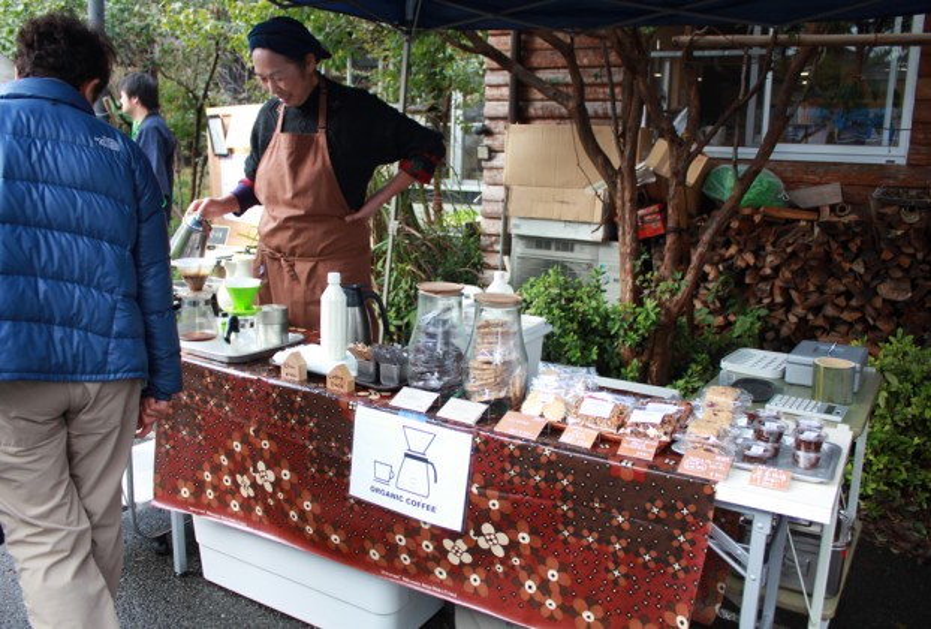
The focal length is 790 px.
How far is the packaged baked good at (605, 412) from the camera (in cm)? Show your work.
Edges: (573, 404), (627, 417)
Real size ≈ 15.2 cm
Size in pixels = √((627 - 573)² + (417 - 404)²) = 56 px
Depth = focal length × real size / size in pixels = 790 × 15.2 / 56 = 214.4 cm
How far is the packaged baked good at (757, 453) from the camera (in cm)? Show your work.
Edges: (741, 452), (777, 452)
Real size ≈ 9.0 cm
Size in pixels = 777 - 741 = 36 px
Depth = focal length × real size / size in pixels = 790 × 9.0 / 36 = 197.5 cm
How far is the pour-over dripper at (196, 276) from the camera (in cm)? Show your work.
Edges: (171, 263), (216, 263)
Real size ≈ 16.4 cm
Size in pixels = 216 - 171 = 45 px
Depth = focal length × real size / size in pixels = 790 × 16.4 / 45 = 287.9 cm
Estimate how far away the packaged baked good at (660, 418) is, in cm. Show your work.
Edges: (625, 419), (687, 420)
Real size ≈ 16.4 cm
Size in pixels = √((687 - 625)² + (420 - 419)²) = 62 px
Depth = focal length × real size / size in pixels = 790 × 16.4 / 62 = 209.0 cm
